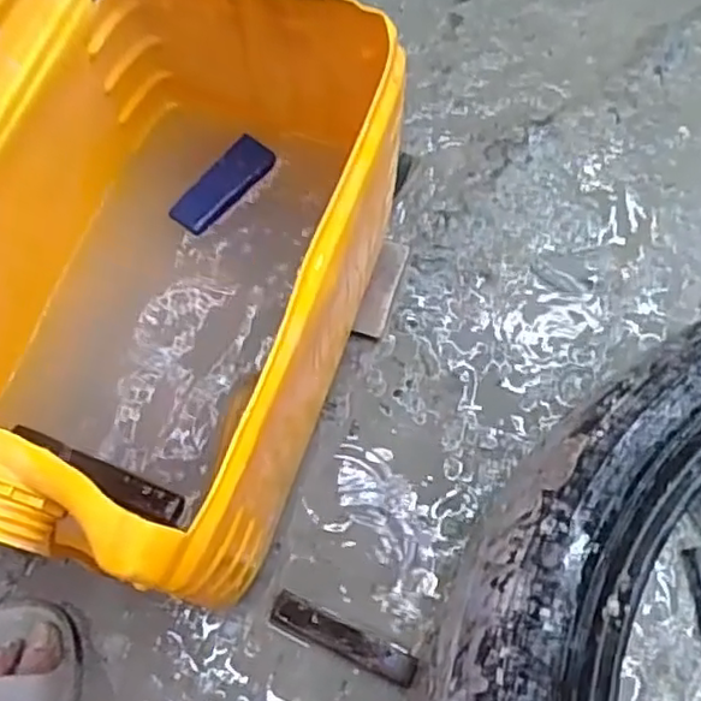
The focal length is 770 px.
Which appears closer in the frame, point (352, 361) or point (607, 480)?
point (607, 480)

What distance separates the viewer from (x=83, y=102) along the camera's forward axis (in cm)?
56.3

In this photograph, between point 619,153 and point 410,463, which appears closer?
point 410,463

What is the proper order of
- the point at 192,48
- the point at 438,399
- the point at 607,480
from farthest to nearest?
the point at 438,399
the point at 192,48
the point at 607,480

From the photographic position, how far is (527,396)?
66.5 centimetres

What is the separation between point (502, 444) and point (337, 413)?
0.143 m

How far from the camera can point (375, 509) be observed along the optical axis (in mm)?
630

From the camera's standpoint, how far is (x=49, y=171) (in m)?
0.543

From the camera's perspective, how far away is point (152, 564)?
0.385m

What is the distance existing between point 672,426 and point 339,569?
11.99 inches

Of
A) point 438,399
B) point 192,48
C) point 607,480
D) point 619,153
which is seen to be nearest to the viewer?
point 607,480

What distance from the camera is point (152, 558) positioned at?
1.260 feet

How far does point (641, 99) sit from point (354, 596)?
0.564 m

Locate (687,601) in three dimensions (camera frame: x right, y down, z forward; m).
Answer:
(0.265, 0.198, 0.601)

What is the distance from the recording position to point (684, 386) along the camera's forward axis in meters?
0.421

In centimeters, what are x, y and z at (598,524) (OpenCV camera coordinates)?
(12.8, 9.0, 39.4)

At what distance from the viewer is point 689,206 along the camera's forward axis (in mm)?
732

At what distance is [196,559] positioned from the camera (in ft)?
1.336

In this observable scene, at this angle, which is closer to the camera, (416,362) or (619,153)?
(416,362)

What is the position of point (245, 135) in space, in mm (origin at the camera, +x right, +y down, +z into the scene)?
(-90, -186, 664)

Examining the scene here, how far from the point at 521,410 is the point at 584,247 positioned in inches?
6.89

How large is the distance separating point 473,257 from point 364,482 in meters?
0.235

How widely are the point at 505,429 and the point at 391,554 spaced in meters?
0.144
